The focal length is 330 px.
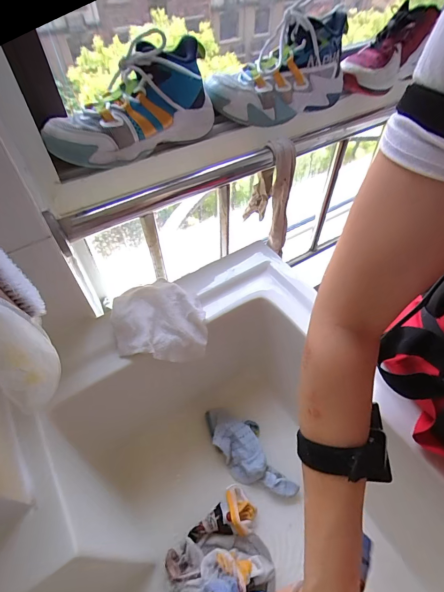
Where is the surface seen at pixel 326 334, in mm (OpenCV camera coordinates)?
(83, 30, 258)

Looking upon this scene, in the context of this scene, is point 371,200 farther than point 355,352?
No

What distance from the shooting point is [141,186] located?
501mm

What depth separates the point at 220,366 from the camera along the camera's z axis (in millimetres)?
552

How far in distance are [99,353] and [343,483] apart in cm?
31.8

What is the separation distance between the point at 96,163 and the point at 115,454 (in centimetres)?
43.4

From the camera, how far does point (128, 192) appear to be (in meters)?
0.496

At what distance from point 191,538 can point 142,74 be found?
611mm

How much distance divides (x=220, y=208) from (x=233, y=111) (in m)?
0.146

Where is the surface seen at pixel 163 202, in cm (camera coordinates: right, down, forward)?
(-8.3, -13.2, 46.2)

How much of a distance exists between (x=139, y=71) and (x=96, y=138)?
10.9cm

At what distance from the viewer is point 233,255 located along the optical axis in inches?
21.05

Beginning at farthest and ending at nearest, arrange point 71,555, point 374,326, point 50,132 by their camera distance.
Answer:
1. point 50,132
2. point 71,555
3. point 374,326

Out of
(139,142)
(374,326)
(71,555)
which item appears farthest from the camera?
(139,142)

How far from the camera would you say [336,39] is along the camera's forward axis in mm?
498

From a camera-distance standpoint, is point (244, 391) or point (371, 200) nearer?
point (371, 200)

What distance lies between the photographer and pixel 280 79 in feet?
1.647

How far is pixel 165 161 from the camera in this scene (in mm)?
496

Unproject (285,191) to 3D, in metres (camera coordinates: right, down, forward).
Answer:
(0.109, -0.182, 0.568)

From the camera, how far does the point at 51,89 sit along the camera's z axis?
42.3cm

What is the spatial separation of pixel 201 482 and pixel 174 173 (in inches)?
19.84

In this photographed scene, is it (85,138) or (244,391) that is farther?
(244,391)

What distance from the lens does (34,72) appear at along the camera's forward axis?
1.312 ft
